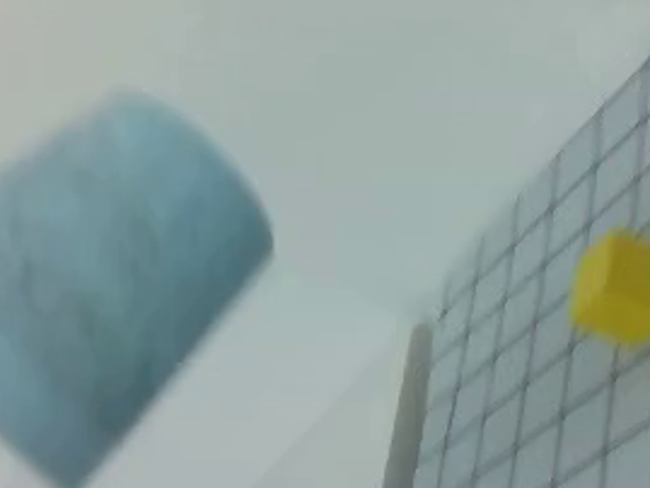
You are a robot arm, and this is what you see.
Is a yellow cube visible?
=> Yes
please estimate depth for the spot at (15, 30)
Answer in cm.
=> 78.0 centimeters
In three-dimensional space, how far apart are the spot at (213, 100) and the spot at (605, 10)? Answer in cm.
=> 22.0 centimeters
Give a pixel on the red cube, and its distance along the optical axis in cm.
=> I don't see any red cube in this image.
